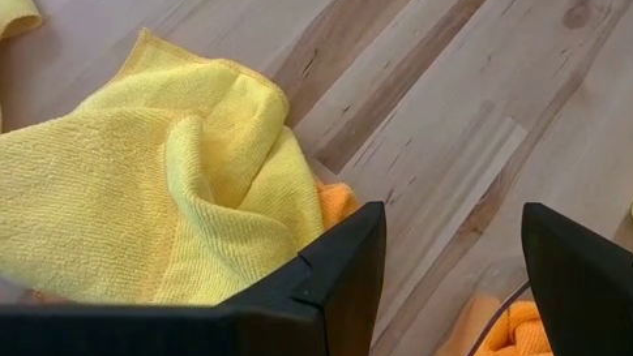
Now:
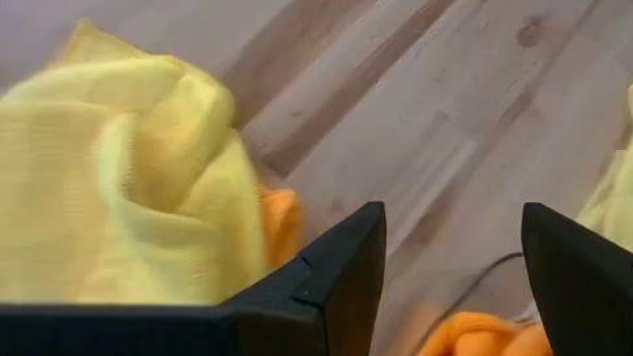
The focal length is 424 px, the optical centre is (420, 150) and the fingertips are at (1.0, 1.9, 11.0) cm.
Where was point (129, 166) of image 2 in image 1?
[195, 165]
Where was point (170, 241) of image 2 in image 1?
[237, 236]
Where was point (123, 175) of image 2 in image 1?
[190, 174]
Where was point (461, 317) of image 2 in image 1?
[520, 306]
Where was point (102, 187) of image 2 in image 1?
[172, 186]
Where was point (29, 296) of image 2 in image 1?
[110, 291]
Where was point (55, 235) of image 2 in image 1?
[132, 232]
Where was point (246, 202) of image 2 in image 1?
[304, 197]
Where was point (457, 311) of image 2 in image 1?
[516, 300]
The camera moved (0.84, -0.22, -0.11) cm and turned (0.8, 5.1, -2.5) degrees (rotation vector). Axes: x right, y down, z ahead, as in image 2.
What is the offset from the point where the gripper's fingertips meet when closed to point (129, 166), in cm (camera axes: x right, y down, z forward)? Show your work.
Same point in image 1: (195, 165)
Lens distortion: small, but the parallax is too slight for a reliable depth
Estimated depth ≈ 19.9 cm
Right of the camera ≈ -13.8 cm
Down from the camera ≈ 0.7 cm
From the fingertips = (right, down, depth) − fingertips = (-13.8, 0.7, 19.9) − (1.0, 1.9, 11.0) = (-14.8, -1.2, 8.9) cm
Would closing now pinch that exact spot? no
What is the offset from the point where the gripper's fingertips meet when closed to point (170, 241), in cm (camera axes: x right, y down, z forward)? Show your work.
Same point in image 1: (237, 236)
Lens distortion: small, but the parallax is too slight for a reliable depth
Estimated depth ≈ 18.7 cm
Right of the camera ≈ -11.2 cm
Down from the camera ≈ 4.1 cm
From the fingertips = (right, down, depth) − fingertips = (-11.2, 4.1, 18.7) − (1.0, 1.9, 11.0) = (-12.2, 2.2, 7.7) cm
Would closing now pinch that exact spot? no
